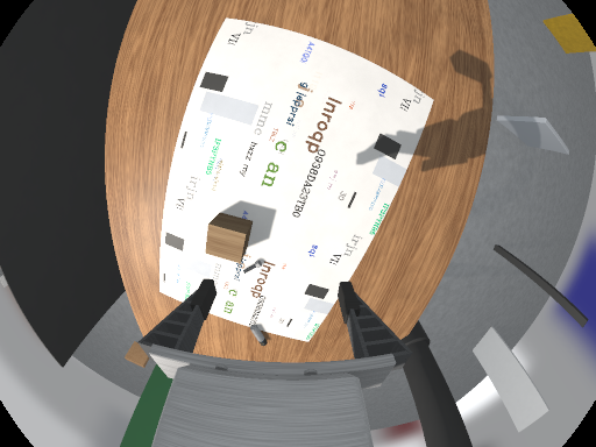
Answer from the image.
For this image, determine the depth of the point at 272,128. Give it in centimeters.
about 24.3 cm
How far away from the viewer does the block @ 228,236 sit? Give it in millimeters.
about 246 mm
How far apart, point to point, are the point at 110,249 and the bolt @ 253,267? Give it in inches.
about 24.2 in
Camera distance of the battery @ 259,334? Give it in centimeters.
about 35.2 cm
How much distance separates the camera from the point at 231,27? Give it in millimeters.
about 188 mm
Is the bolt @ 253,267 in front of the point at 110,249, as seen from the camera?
yes
